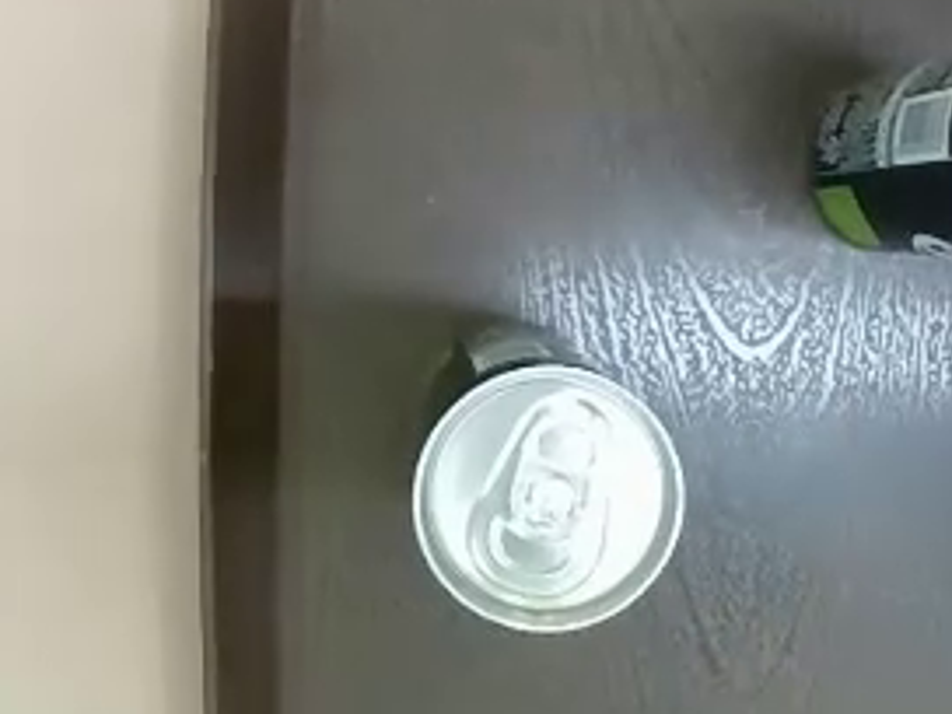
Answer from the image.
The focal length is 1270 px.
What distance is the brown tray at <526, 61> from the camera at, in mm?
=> Around 337mm.
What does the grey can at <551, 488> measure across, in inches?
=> About 2.0in across.
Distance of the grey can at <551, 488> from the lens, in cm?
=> Estimated at 24.2cm.
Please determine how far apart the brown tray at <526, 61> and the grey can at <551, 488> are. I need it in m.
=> Close to 0.150m.
